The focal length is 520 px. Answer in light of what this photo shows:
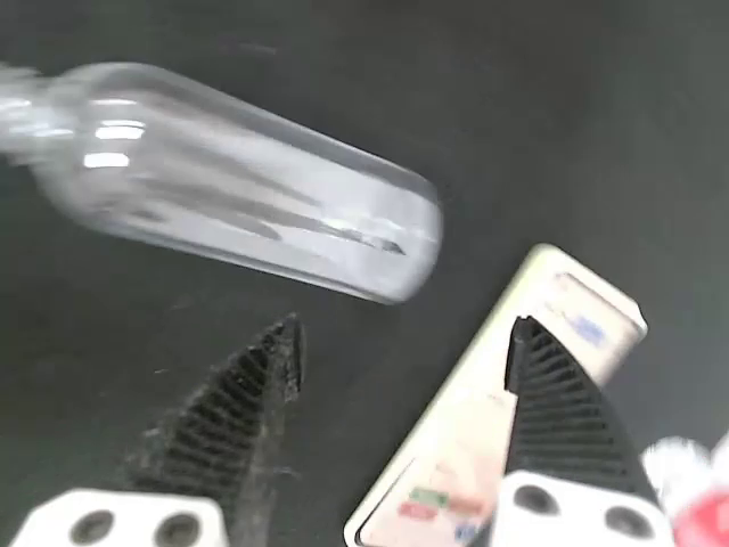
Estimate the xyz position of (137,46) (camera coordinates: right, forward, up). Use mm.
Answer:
(-60, 141, 60)

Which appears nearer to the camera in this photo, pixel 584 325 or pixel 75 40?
pixel 75 40

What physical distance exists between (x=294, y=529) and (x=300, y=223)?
0.141m

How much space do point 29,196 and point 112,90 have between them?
3.8 centimetres

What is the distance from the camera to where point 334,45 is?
0.158m

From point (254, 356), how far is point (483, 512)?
20.3cm

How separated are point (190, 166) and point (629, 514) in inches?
5.50

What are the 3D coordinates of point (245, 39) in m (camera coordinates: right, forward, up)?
(-0.032, 0.149, 0.066)

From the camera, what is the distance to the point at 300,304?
18.8 cm

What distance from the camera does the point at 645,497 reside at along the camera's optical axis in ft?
0.257

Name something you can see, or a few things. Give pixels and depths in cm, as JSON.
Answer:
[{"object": "flat printed card", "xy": [456, 438], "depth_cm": 23.8}]

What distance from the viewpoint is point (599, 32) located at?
18.9 centimetres

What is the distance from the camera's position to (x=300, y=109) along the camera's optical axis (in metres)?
0.162

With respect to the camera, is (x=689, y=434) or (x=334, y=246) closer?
(x=334, y=246)

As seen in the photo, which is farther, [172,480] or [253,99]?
[253,99]

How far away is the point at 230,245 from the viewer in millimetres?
172

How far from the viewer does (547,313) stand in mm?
227

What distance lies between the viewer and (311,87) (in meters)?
0.161
